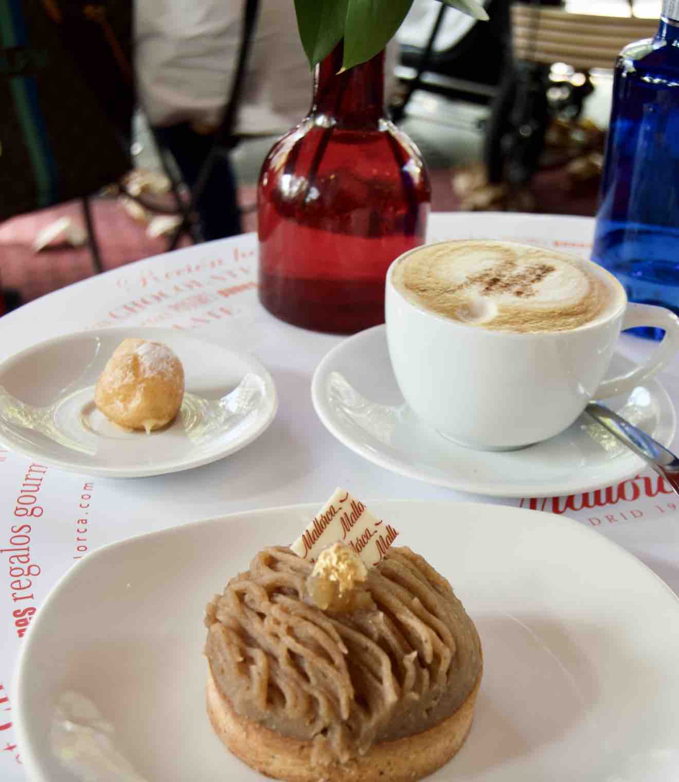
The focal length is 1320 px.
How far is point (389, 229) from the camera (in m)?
0.605
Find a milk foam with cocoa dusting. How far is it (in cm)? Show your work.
Position in the image: (506, 286)
Opposite edges: (393, 273), (622, 299)
Span in the image = sqrt((622 - 393)^2 + (299 - 273)^2) = 230 px
Real span ≈ 9.1 cm
Depth = focal length * real span / span in the image = 1320 * 9.1 / 230 = 52.2 cm
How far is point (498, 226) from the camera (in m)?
0.761
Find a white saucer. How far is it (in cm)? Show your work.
Position in the image: (452, 466)
Opposite edges: (315, 404), (668, 444)
Span in the image = sqrt((668 - 315)^2 + (444 - 404)^2) = 355 px
Real span ≈ 14.2 cm
Depth = focal length * real span / span in the image = 1320 * 14.2 / 355 = 52.8 cm
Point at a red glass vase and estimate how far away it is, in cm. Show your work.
Position in the image: (339, 205)
Opposite edges: (316, 329), (363, 64)
Span in the image = sqrt((363 - 316)^2 + (329 - 64)^2) = 269 px
Real span ≈ 12.3 cm
Depth = focal length * real span / span in the image = 1320 * 12.3 / 269 = 60.4 cm
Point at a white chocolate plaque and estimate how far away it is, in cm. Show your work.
Position in the image: (345, 530)
Opposite edges: (305, 529), (397, 532)
Span in the image = sqrt((397 - 305)^2 + (532 - 529)^2) = 92 px
Real span ≈ 3.0 cm
Depth = focal length * real span / span in the image = 1320 * 3.0 / 92 = 43.0 cm
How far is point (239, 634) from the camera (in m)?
0.406
